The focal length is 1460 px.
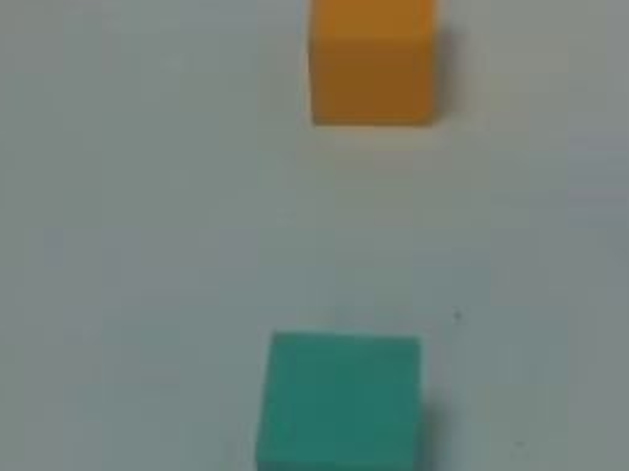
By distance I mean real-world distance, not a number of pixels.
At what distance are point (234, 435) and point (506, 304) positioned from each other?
0.09 meters

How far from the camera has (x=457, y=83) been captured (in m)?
0.50

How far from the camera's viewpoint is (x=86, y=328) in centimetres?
44.0

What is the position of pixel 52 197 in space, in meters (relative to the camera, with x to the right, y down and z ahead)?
(-0.086, -0.012, 0.478)

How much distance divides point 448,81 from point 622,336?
121 millimetres

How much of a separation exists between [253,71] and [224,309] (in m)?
0.11

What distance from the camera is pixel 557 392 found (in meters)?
0.42

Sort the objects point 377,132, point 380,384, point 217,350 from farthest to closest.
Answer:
point 377,132 → point 217,350 → point 380,384

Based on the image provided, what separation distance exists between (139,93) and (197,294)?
9.5 cm

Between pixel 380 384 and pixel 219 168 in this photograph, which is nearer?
pixel 380 384

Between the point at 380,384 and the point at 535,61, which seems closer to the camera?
the point at 380,384

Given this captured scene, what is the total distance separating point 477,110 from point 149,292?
0.13 meters

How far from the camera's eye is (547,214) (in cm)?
46.2

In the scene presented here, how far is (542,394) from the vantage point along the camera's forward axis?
1.363 feet

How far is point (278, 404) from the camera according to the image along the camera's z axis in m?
0.37

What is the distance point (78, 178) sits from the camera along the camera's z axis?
0.48 metres

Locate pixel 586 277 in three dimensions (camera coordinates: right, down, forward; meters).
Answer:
(0.081, 0.013, 0.444)

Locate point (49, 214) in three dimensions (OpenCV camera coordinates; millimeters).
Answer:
(-86, -7, 473)

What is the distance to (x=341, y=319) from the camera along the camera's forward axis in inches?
17.23

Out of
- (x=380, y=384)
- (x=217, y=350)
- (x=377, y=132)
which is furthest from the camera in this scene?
(x=377, y=132)

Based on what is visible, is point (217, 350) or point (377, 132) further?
point (377, 132)

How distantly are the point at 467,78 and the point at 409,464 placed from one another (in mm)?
183

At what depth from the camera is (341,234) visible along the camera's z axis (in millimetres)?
461
